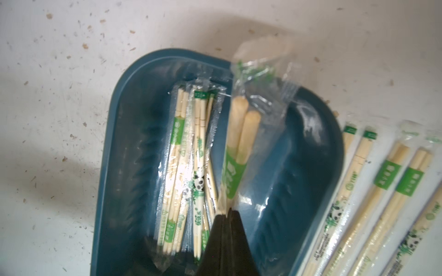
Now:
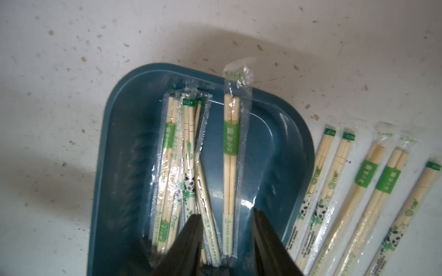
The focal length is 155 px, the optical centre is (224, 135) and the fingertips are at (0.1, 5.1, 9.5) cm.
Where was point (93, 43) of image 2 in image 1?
[96, 29]
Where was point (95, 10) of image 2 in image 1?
out of view
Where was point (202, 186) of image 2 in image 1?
[212, 185]
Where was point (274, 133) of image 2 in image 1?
[291, 130]
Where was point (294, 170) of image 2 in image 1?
[316, 171]
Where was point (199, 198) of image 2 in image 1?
[209, 198]
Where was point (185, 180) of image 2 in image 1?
[194, 179]
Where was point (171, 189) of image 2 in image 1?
[178, 188]
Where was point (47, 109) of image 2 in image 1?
[46, 101]
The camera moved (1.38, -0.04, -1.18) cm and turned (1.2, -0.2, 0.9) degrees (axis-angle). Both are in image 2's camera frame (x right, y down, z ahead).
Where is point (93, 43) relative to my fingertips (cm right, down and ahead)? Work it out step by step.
Match in image 1: (96, 29)
Lens distortion: small
Corrected for the turn = (96, 29) rotated by (-1.2, 0.2, -0.9) degrees = (97, 36)
Disparity in y = 36 - 43 = -7 px, too small to triangulate
Depth by eye ≈ 17.6 cm
Right of the camera ≈ -15.0 cm
Down from the camera ≈ -9.7 cm
Offset = (right, down, depth) - fingertips = (-15.0, -9.7, 17.6) - (0.1, 5.1, 9.5) = (-15.1, -14.8, 8.1) cm
Would the fingertips close on that exact spot? no
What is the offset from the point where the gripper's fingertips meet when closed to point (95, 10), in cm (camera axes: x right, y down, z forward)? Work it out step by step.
Match in image 1: out of view, so can't triangulate
Depth by eye ≈ 17.0 cm
Right of the camera ≈ -14.2 cm
Down from the camera ≈ -12.8 cm
Offset = (right, down, depth) - fingertips = (-14.2, -12.8, 17.0) - (0.1, 5.1, 9.5) = (-14.3, -17.9, 7.5) cm
Would the fingertips close on that exact spot? no
